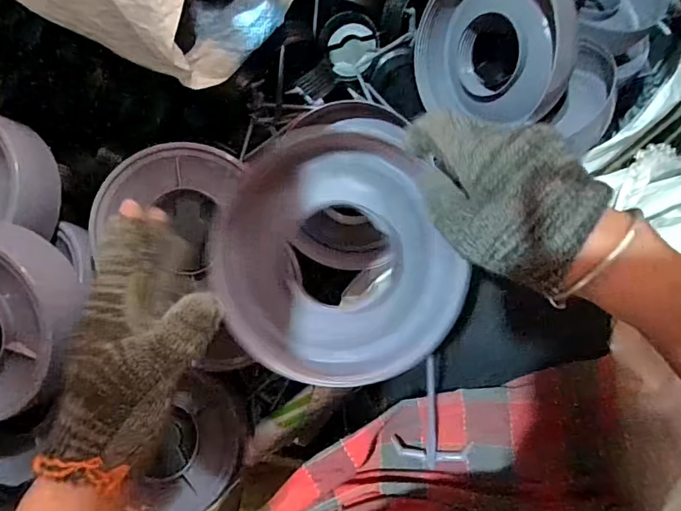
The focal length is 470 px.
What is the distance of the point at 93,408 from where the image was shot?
23.7cm

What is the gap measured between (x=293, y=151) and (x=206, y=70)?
232mm

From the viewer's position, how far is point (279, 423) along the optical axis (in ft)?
1.640

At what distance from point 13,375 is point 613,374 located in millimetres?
485

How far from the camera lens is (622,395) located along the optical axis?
1.253 feet

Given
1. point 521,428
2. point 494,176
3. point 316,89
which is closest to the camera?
point 494,176

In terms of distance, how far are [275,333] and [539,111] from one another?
0.315 meters

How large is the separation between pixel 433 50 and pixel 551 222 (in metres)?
0.335

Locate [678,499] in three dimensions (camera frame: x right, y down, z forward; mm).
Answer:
(255, 184, 352)

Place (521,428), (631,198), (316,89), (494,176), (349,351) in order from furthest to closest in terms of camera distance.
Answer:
(316,89)
(631,198)
(521,428)
(349,351)
(494,176)

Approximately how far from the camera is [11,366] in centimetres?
36.8

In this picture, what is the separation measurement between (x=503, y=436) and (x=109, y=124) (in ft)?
1.687

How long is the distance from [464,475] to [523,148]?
27.8 centimetres

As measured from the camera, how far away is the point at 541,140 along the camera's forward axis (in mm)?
235

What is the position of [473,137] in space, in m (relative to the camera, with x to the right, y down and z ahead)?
(0.068, -0.061, 0.240)

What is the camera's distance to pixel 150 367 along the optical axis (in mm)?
236

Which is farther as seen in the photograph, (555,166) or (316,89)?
(316,89)

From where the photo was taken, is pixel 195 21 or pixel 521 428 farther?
pixel 195 21

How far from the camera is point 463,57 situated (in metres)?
0.482

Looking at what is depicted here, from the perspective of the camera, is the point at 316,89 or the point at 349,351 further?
the point at 316,89

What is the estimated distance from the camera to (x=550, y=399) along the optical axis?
0.419m

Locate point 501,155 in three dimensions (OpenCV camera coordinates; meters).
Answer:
(0.078, -0.049, 0.227)

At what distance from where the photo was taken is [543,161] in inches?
9.08
